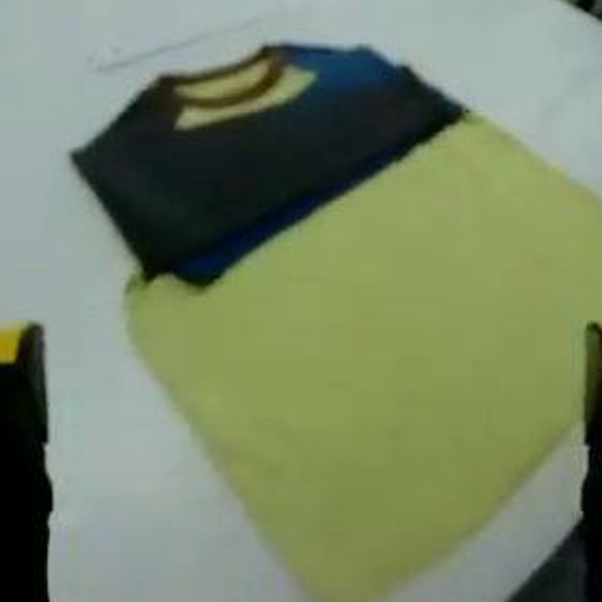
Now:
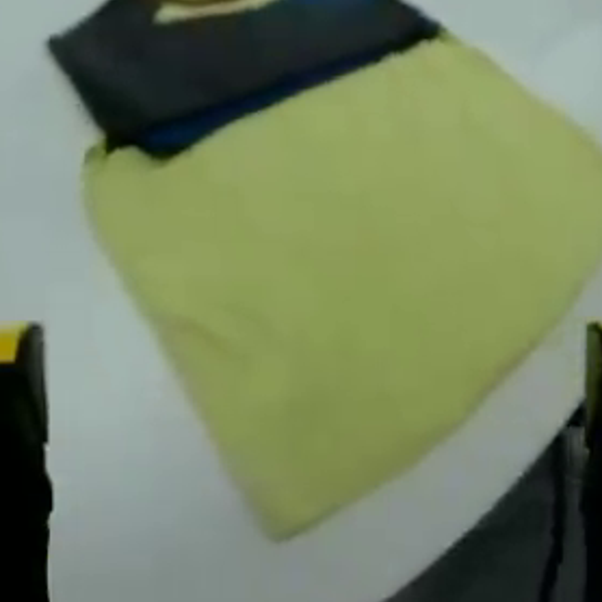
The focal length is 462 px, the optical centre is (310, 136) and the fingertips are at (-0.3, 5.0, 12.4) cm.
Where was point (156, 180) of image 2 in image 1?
[196, 309]
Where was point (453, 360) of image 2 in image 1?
[488, 459]
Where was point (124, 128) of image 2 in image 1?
[160, 254]
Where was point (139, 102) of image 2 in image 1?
[172, 224]
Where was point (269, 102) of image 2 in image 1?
[301, 214]
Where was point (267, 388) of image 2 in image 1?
[316, 500]
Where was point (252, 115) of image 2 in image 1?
[285, 230]
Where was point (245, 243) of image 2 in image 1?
[288, 369]
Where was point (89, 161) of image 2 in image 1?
[129, 291]
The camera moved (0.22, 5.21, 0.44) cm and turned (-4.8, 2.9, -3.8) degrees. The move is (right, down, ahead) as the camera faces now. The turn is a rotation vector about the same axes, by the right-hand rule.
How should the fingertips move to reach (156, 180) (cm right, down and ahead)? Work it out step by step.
Match in image 1: (196, 309)
Lens distortion: too large to triangulate
Depth ≈ 26.7 cm
Right of the camera ≈ -9.3 cm
Down from the camera ≈ 2.7 cm
Offset = (right, down, depth) − fingertips = (-9.3, 2.7, 26.7) − (-0.3, 5.0, 12.4) = (-9.0, -2.3, 14.3) cm
If I closed now, would that point be between the fingertips? no
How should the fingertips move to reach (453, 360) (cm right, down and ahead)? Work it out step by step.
Match in image 1: (488, 459)
Lens distortion: too large to triangulate
Depth ≈ 20.8 cm
Right of the camera ≈ 7.3 cm
Down from the camera ≈ 11.4 cm
Offset = (right, down, depth) − fingertips = (7.3, 11.4, 20.8) − (-0.3, 5.0, 12.4) = (7.6, 6.4, 8.4) cm
If I closed now, would that point be between the fingertips? no
